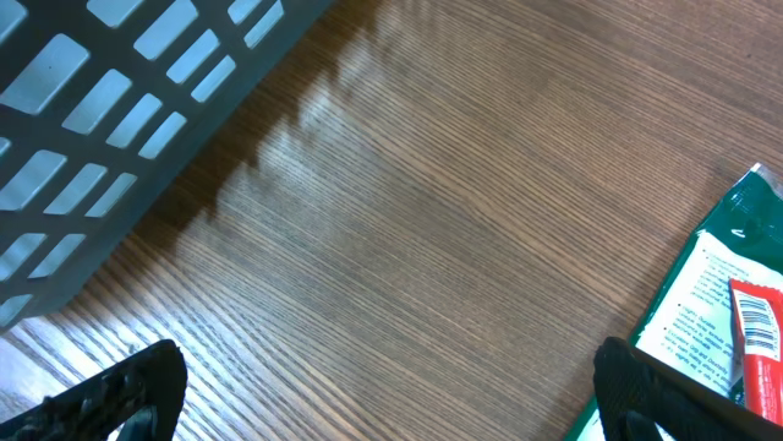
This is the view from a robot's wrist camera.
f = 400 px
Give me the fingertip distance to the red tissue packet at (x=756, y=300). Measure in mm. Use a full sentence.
The Euclidean distance from the gripper fingertips to the red tissue packet at (x=756, y=300) is 214 mm.

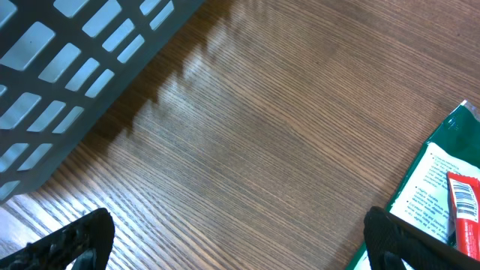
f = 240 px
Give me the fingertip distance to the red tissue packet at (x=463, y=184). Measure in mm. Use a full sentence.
The Euclidean distance from the gripper fingertips to the red tissue packet at (x=463, y=184) is 214 mm.

